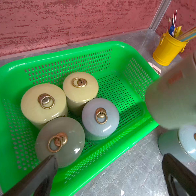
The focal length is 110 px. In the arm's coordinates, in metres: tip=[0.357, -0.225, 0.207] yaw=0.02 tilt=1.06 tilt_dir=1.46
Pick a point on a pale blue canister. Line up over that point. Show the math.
Pale blue canister: pixel (100, 115)
Spot straight below the gripper: (96, 166)
Offset right in the picture ≈ 0.005 m
Offset up in the picture ≈ 0.084 m
Picture right, in the arm's axes = (cos(yaw), sin(yaw)) = (cos(0.02), sin(0.02)) = (1.000, 0.020)
Picture up, in the arm's axes = (-sin(yaw), cos(yaw)) = (-0.020, 1.000)
Move = offset right × picture right + offset up × picture up = 0.005 × (1.000, 0.020) + 0.084 × (-0.020, 1.000) = (0.003, 0.084) m
Goal = tip + move = (0.357, -0.225) + (0.003, 0.084) = (0.360, -0.141) m
Distance to move = √(0.003² + 0.084²) = 0.084 m
Lined up before the move (within 0.02 m)? 0.084 ≥ 0.02, so no
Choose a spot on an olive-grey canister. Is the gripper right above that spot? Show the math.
Olive-grey canister: pixel (59, 140)
Spot straight below the gripper: (96, 166)
Offset right in the picture ≈ -0.061 m
Offset up in the picture ≈ 0.033 m
Picture right, in the arm's axes = (cos(yaw), sin(yaw)) = (cos(0.02), sin(0.02)) = (1.000, 0.020)
Picture up, in the arm's axes = (-sin(yaw), cos(yaw)) = (-0.020, 1.000)
Move = offset right × picture right + offset up × picture up = -0.061 × (1.000, 0.020) + 0.033 × (-0.020, 1.000) = (-0.062, 0.032) m
Goal = tip + move = (0.357, -0.225) + (-0.062, 0.032) = (0.295, -0.193) m
Distance to move = √((-0.062)² + 0.032²) = 0.070 m
Lined up (within 0.02 m)? 0.070 ≥ 0.02, so no
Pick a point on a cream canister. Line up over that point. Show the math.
Cream canister: pixel (43, 101)
Spot straight below the gripper: (96, 166)
Offset right in the picture ≈ -0.105 m
Offset up in the picture ≈ 0.097 m
Picture right, in the arm's axes = (cos(yaw), sin(yaw)) = (cos(0.02), sin(0.02)) = (1.000, 0.020)
Picture up, in the arm's axes = (-sin(yaw), cos(yaw)) = (-0.020, 1.000)
Move = offset right × picture right + offset up × picture up = -0.105 × (1.000, 0.020) + 0.097 × (-0.020, 1.000) = (-0.107, 0.095) m
Goal = tip + move = (0.357, -0.225) + (-0.107, 0.095) = (0.250, -0.130) m
Distance to move = √((-0.107)² + 0.095²) = 0.143 m
Lined up before the move (within 0.02 m)? 0.143 ≥ 0.02, so no
